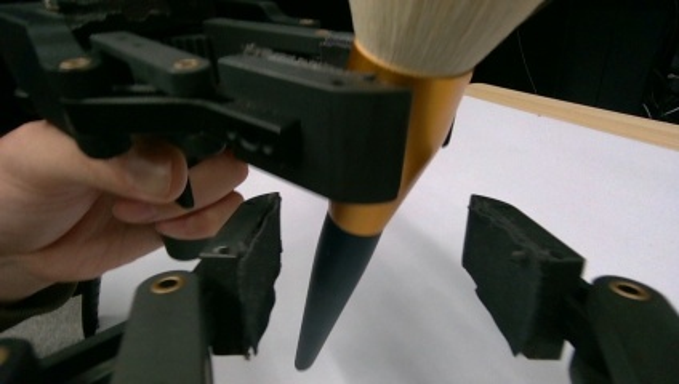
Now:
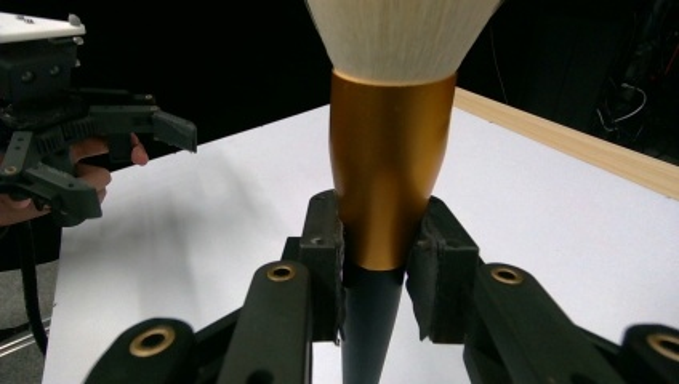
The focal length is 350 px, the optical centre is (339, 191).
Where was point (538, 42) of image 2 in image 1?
[570, 40]
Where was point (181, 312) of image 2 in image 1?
hidden
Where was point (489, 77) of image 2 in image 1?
[519, 81]
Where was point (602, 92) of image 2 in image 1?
[648, 84]
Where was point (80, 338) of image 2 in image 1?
hidden
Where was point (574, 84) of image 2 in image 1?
[614, 79]
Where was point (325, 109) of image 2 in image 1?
hidden
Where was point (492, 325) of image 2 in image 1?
on the gripper
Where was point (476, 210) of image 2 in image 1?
[541, 206]
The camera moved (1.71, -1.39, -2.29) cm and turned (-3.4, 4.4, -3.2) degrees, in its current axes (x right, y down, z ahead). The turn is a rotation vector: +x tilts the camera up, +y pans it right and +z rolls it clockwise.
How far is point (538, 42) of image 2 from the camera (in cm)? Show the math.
Same point in image 1: (570, 40)
Lens distortion: small
Without the rotation = (570, 40) rotated by (3.4, -4.4, 3.2) degrees = (547, 35)
Shift in x = 547 − 538 = 9 px, too small to triangulate
Estimated depth ≈ 120.5 cm
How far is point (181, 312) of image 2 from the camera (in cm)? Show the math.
Same point in image 1: hidden, so can't triangulate
Estimated depth ≈ 26.6 cm
